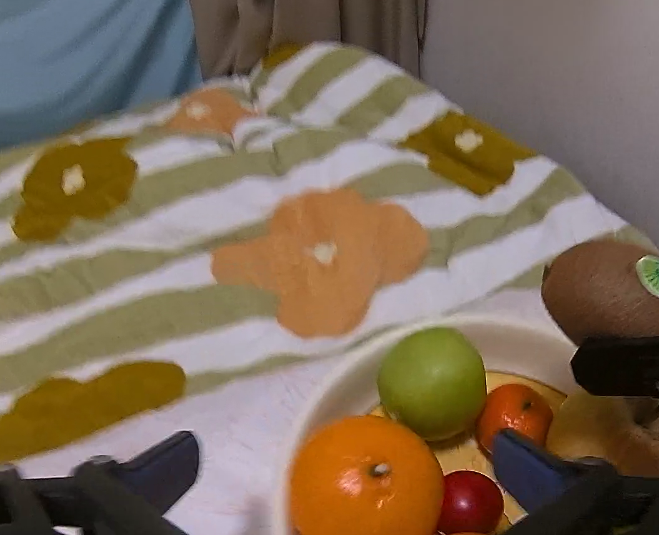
Quick one: depth of the spot at pixel (308, 73), in millimetres? Answer in JSON.
=> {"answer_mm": 959}
Tell me if the bowl @ (329, 388) is beyond 500 mm from the camera. Answer in JSON.
=> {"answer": false}
Depth reading at the yellowish-brown fruit @ (621, 437), in millimetres? Answer in JSON.
=> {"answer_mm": 149}
How do the white patterned cloth @ (242, 414) and the spot at pixel (410, 517) compare, which is closer to the camera? Answer in JSON.
=> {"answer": "spot at pixel (410, 517)"}
